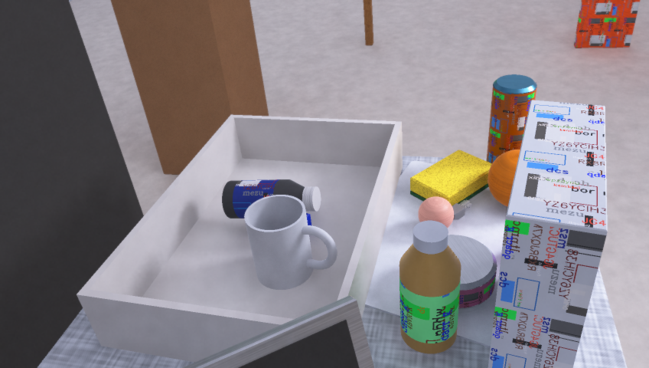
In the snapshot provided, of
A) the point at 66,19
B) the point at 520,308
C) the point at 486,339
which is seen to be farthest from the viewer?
the point at 66,19

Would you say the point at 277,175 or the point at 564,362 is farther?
the point at 277,175

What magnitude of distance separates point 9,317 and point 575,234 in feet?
2.344

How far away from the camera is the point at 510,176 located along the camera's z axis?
64.9 centimetres

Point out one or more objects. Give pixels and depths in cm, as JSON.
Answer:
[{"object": "can", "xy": [509, 113], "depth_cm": 68.5}, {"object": "bottle", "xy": [429, 290], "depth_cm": 47.1}, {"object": "sponge", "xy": [451, 179], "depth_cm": 70.7}]

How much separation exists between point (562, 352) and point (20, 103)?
2.329ft

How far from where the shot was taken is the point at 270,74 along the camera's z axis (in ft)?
9.509

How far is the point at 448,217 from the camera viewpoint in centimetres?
64.1

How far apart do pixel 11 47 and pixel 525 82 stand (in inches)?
26.18

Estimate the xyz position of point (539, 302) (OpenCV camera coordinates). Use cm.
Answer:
(14.8, 8.1, 37.3)

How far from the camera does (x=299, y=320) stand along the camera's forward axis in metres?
0.293

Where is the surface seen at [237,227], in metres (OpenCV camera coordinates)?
(-0.114, 0.057, 0.709)

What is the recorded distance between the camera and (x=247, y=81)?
6.705 feet

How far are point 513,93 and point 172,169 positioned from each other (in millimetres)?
1665

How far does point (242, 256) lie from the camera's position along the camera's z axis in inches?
25.96

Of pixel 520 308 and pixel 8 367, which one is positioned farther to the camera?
pixel 8 367

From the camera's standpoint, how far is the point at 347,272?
1.691 ft

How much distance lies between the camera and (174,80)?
6.180 ft
